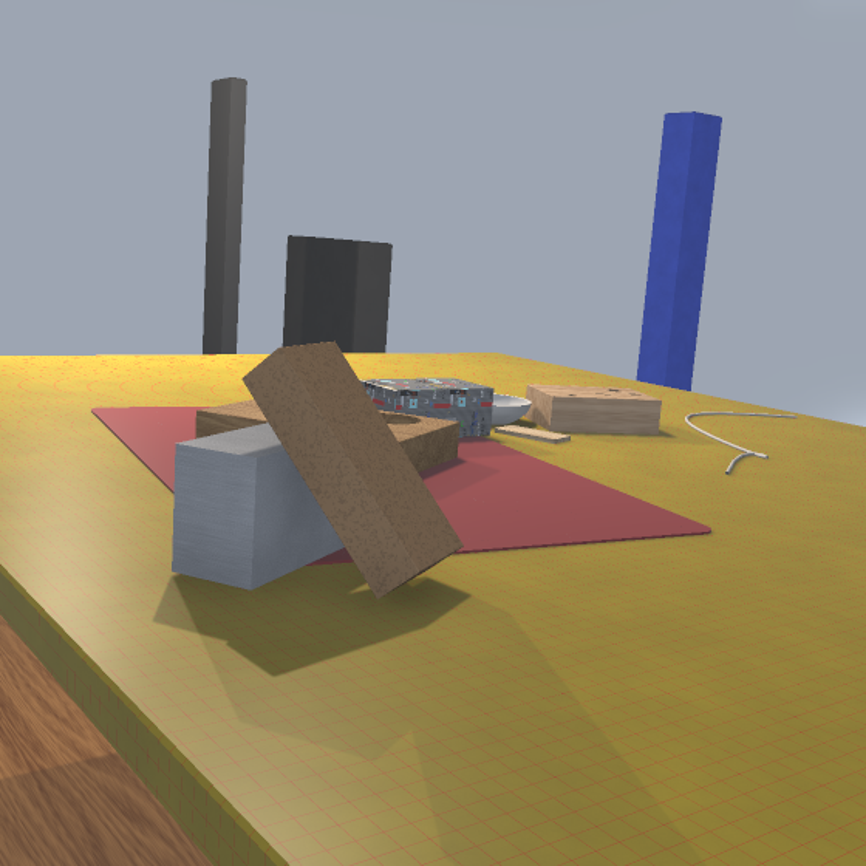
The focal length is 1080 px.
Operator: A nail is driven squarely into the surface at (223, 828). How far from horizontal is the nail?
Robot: 0°.
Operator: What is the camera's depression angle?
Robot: 10°.
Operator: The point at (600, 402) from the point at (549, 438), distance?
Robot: 10 centimetres.
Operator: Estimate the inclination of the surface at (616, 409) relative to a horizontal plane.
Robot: 90°.
